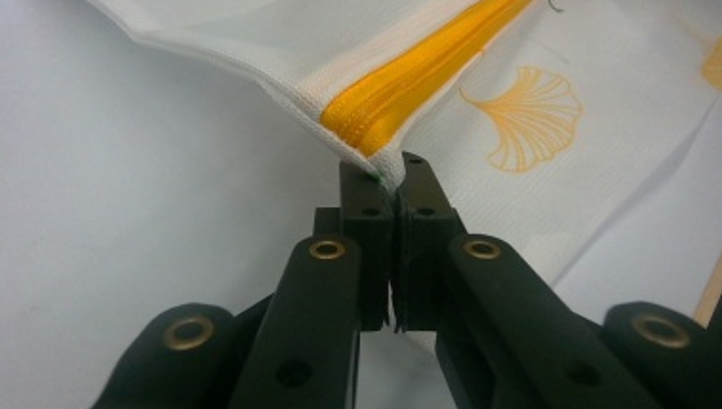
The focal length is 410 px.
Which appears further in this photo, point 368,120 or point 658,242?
point 658,242

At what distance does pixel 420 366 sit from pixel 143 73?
137mm

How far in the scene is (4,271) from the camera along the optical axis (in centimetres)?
11.0

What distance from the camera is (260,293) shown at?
0.117 m

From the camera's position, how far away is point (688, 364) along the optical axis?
0.055 metres

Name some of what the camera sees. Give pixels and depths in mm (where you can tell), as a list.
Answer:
- sheet [94,206]: 122 mm
- zipper [427,59]

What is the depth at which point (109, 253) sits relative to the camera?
0.116 m

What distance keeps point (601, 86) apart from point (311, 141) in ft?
0.417

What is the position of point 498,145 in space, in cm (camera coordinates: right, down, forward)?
(4.9, -2.1, 14.9)

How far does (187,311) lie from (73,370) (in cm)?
6.3

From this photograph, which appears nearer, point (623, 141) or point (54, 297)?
point (54, 297)

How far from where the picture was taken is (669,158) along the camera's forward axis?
16.4 centimetres

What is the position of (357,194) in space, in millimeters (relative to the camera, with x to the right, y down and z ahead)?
(-1, -2, 90)

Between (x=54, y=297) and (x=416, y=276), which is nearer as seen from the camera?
(x=416, y=276)

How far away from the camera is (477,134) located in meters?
0.150

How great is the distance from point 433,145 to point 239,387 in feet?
0.358

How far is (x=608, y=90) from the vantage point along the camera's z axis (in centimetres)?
17.6

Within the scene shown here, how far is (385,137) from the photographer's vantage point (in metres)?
0.102
